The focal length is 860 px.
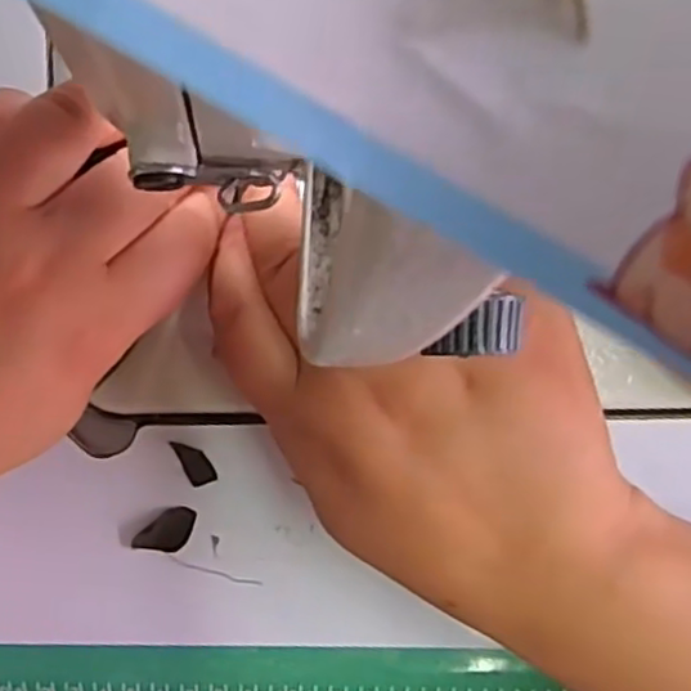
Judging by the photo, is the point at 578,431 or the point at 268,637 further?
the point at 268,637

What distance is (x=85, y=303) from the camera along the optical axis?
21.0 cm

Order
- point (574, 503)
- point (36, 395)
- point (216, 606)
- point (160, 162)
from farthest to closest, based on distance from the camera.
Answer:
point (216, 606) → point (574, 503) → point (36, 395) → point (160, 162)

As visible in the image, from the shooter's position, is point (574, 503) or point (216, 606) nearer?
point (574, 503)

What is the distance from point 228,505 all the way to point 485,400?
0.097m

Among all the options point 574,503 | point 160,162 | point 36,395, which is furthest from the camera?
point 574,503

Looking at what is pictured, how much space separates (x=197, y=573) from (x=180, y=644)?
0.024 m

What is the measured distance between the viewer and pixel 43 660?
0.265 metres

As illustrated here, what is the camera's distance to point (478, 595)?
0.764ft

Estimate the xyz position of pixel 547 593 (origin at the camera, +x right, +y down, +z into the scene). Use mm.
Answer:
(50, 65, 231)

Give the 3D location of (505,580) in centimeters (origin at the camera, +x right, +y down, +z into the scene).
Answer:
(3.9, 6.2, 23.1)

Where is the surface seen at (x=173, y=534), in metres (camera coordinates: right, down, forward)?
(-0.056, 0.061, 0.267)

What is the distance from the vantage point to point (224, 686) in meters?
0.275

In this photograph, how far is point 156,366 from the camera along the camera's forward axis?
10.67 inches

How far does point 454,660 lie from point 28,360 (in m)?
0.169

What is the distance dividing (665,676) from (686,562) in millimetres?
30

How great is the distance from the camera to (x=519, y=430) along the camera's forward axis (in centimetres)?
22.0

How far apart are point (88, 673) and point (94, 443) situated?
8.0cm

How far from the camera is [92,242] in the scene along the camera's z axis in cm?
21.1

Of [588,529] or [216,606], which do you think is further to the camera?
[216,606]

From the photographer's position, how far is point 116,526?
0.269 m

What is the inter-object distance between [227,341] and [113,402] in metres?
0.057

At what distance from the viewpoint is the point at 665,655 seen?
9.08 inches
